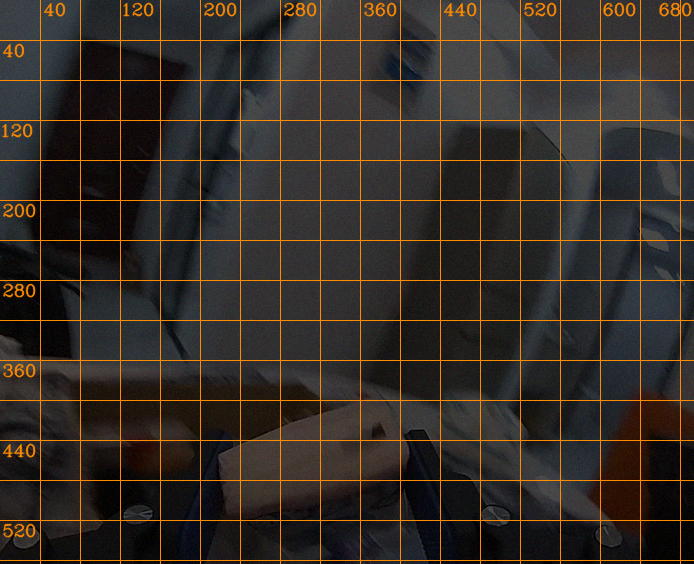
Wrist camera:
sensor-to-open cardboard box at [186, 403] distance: 0.9 feet
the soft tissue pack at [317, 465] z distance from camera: 0.3 feet
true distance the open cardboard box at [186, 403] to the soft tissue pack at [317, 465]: 0.7 feet
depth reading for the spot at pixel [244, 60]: 7.9 feet
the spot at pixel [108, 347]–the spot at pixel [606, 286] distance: 12.4 feet
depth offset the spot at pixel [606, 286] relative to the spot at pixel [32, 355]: 6.9 feet
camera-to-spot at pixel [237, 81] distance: 8.0 feet
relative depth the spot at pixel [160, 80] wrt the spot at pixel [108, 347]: 4.3 feet
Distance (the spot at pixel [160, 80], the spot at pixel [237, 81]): 4.9 feet
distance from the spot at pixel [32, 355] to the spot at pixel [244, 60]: 7.7 feet
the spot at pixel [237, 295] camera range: 5.2 feet
